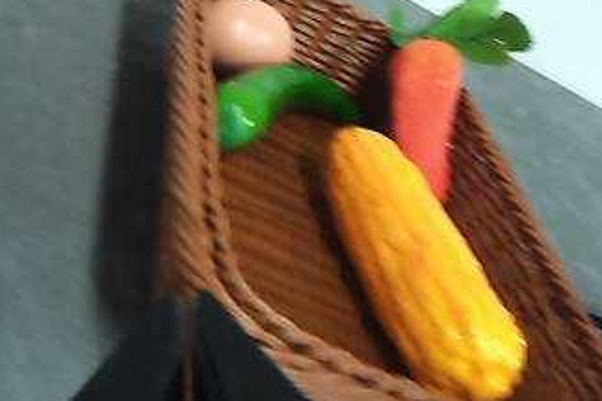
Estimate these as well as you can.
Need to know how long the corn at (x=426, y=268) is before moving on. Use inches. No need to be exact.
5 inches
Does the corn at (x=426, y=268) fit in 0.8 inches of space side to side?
no
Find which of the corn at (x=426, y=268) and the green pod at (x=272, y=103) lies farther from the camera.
the green pod
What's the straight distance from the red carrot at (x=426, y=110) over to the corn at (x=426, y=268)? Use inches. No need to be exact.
5 inches
